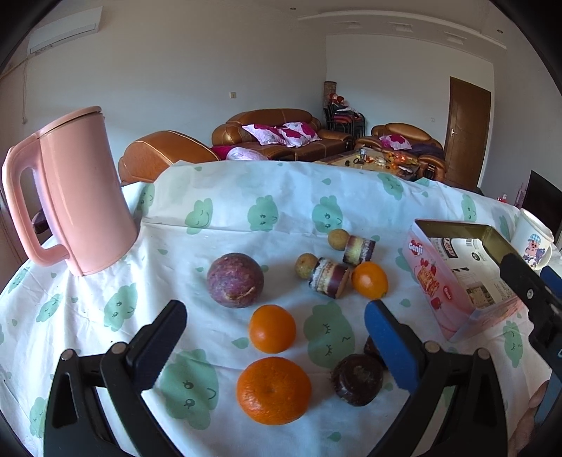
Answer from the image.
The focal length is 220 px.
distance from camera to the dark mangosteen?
11.1 centimetres
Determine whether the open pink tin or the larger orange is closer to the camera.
the larger orange
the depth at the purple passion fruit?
16.7 centimetres
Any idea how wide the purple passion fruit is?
4.9 centimetres
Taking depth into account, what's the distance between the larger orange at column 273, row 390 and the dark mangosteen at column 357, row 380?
5.5 centimetres
